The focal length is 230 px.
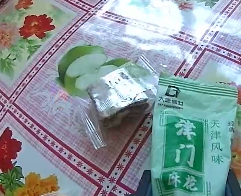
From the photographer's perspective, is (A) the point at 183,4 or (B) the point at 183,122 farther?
(A) the point at 183,4

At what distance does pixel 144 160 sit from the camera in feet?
0.430

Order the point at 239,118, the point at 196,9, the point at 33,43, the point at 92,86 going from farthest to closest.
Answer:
the point at 33,43, the point at 196,9, the point at 92,86, the point at 239,118

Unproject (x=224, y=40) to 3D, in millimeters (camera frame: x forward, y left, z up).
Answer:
(166, -80, 48)

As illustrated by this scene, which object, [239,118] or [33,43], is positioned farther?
[33,43]

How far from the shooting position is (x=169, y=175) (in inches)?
4.00

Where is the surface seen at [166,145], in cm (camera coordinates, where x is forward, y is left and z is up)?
(11.1, -2.2, -2.4)

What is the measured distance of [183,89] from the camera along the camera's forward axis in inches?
5.07

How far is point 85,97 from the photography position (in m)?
0.169

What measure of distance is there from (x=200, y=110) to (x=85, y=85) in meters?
0.091

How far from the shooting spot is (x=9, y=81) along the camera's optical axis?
7.91 inches

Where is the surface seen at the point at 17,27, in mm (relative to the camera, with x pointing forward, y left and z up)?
(226, 117, 76)

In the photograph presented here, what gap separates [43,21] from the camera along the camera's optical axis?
0.226 m

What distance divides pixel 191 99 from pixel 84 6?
0.165m

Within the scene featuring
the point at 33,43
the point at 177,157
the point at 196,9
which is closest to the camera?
the point at 177,157

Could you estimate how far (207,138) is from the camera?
0.110 meters

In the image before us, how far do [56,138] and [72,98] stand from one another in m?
0.033

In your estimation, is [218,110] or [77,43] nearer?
[218,110]

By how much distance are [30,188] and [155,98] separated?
106 millimetres

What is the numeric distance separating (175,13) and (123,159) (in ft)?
0.451

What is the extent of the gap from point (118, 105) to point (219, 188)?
0.073 m

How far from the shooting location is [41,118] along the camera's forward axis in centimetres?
17.1

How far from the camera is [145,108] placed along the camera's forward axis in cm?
14.3
